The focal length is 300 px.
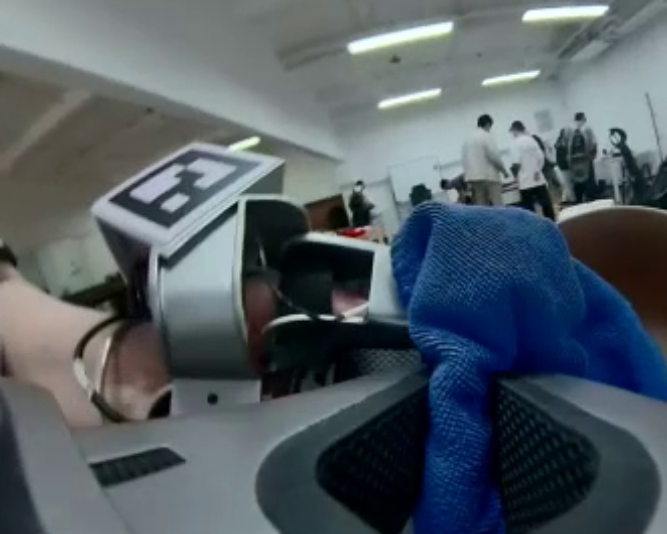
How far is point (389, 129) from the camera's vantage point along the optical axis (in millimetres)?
5467

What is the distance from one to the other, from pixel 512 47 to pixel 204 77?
4.906 m

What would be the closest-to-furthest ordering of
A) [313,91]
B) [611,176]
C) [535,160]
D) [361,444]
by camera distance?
[361,444]
[535,160]
[611,176]
[313,91]

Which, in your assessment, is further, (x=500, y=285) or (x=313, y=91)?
(x=313, y=91)

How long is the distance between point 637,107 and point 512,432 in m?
5.641

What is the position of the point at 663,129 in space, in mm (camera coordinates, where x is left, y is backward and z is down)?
(-4446, -2254, -1853)

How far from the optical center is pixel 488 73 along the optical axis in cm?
430.8

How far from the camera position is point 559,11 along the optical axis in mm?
2137

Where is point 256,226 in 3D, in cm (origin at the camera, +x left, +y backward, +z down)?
(2.9, -12.1, -1.4)

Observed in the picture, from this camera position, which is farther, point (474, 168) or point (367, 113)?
point (367, 113)

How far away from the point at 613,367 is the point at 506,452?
56 millimetres

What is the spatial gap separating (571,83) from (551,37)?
1028 mm

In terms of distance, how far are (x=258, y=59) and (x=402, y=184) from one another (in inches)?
128.39

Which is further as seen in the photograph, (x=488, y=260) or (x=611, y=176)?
(x=611, y=176)

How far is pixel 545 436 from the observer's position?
0.062 m

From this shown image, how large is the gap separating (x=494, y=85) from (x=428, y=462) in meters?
6.198

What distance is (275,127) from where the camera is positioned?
3.911 meters

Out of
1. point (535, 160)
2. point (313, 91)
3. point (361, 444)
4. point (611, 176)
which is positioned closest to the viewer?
point (361, 444)

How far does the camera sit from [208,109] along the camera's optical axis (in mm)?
2720

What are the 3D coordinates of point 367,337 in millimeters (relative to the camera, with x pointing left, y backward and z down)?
(-11, -108, 24)

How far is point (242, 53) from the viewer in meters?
3.235

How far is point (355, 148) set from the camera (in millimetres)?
5835

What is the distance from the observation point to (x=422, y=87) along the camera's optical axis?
485.4 cm
